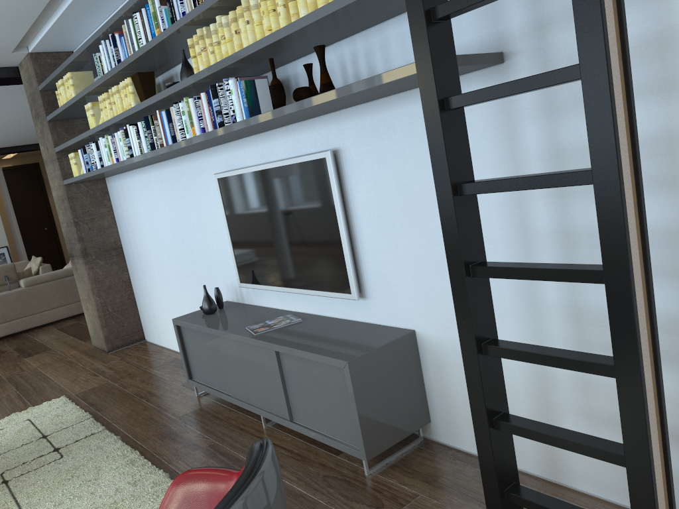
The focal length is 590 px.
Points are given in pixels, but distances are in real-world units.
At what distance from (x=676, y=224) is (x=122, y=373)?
465 centimetres

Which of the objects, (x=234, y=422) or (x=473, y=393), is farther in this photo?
(x=234, y=422)

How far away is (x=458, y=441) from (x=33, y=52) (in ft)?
17.0

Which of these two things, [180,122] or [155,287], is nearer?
[180,122]

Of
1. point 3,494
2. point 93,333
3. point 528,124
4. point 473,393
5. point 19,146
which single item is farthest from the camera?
point 19,146

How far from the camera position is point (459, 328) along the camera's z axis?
197 centimetres

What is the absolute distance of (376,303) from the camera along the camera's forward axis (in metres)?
3.12

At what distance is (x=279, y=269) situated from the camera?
3683 mm

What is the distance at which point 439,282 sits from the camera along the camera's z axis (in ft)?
8.97

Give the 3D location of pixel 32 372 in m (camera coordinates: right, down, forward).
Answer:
(-3.04, 1.17, 5.82)

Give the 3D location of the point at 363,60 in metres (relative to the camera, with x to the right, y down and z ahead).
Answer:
(0.11, -0.91, 2.76)

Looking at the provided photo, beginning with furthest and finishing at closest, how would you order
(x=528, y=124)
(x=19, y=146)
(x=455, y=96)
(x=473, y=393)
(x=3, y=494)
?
(x=19, y=146) > (x=3, y=494) > (x=528, y=124) > (x=473, y=393) > (x=455, y=96)

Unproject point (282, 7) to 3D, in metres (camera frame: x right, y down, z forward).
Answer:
(-0.25, -1.08, 2.58)

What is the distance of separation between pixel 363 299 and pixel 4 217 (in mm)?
14415

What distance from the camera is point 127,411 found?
169 inches

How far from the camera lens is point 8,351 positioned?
6.95 m

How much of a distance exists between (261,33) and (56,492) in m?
2.66

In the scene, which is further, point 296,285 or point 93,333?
point 93,333

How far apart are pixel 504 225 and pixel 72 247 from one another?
196 inches

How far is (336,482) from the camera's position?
9.25 feet

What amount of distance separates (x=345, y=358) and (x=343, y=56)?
1.45 meters

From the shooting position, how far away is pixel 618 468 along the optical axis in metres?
2.25

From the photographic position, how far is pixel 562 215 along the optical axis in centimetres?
217
